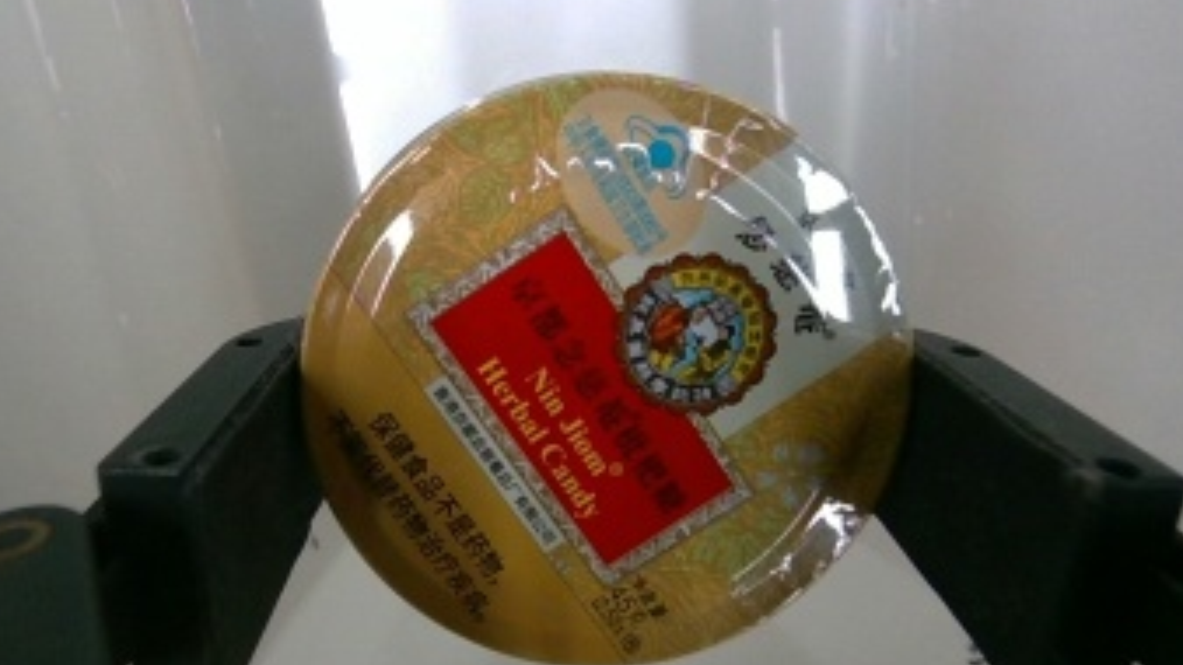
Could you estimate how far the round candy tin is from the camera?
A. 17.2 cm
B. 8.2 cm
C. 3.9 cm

B

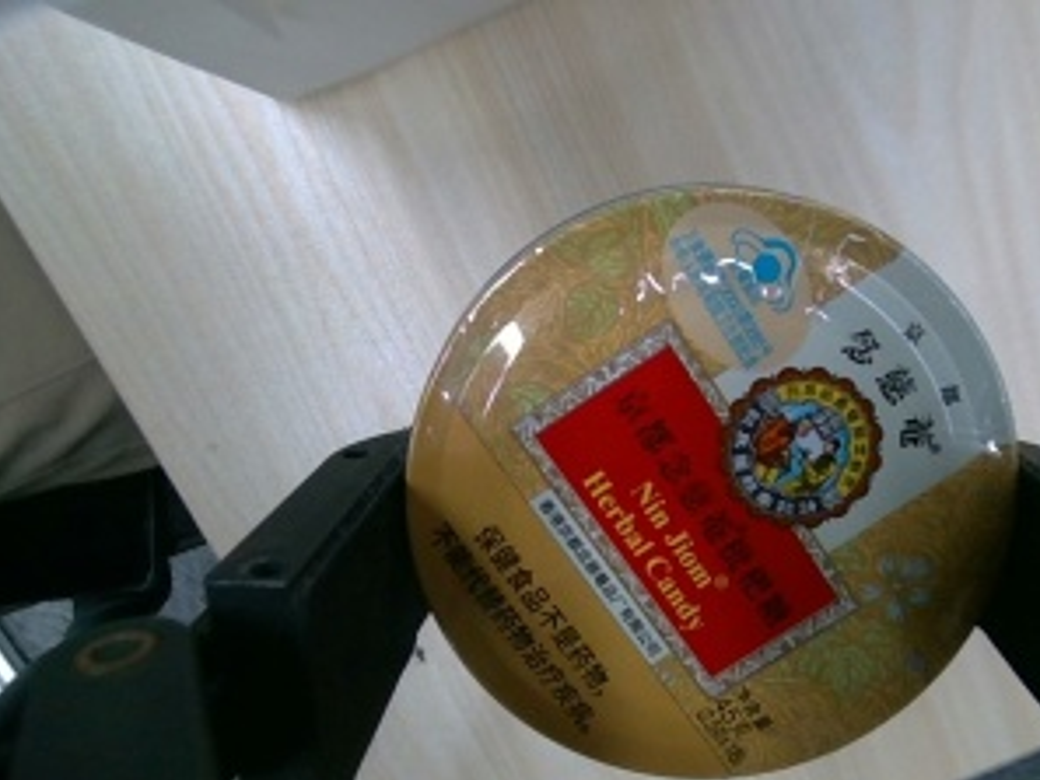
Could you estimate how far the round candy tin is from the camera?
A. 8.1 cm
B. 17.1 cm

A

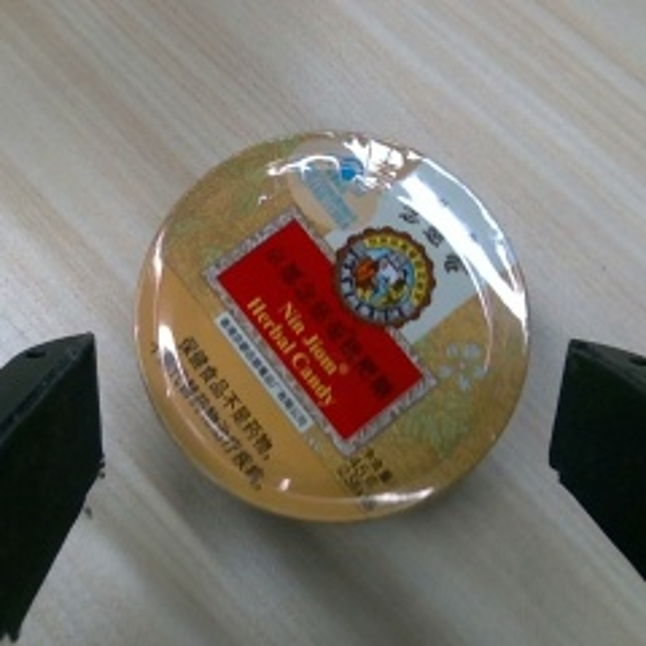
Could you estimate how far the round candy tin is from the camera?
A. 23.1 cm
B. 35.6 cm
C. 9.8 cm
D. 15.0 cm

C

